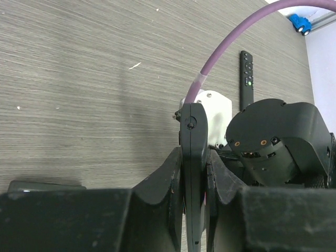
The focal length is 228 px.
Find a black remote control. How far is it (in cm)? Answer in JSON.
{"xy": [246, 78], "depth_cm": 51.3}
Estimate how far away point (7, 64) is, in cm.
24.3
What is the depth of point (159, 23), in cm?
39.4
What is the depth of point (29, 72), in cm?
25.5
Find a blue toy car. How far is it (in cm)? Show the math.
Position in the image: (301, 23)
Endpoints: (294, 13), (308, 34)
Apparent size = √((308 - 294)² + (34 - 13)²) = 25 px
Actual size ≈ 8.8 cm
Distance = focal length × actual size / apparent size = 228 × 8.8 / 25 = 80.3 cm
